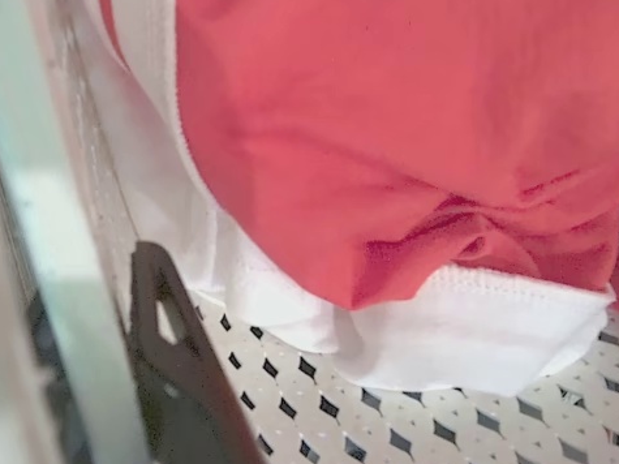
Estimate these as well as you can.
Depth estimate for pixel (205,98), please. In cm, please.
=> 11.4 centimetres
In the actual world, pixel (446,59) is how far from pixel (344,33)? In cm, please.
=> 2.3 centimetres
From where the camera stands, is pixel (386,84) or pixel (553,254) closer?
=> pixel (386,84)
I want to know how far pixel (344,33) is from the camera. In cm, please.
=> 12.5 centimetres
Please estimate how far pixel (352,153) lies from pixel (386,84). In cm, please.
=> 1.5 centimetres
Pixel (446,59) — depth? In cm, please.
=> 13.7 centimetres
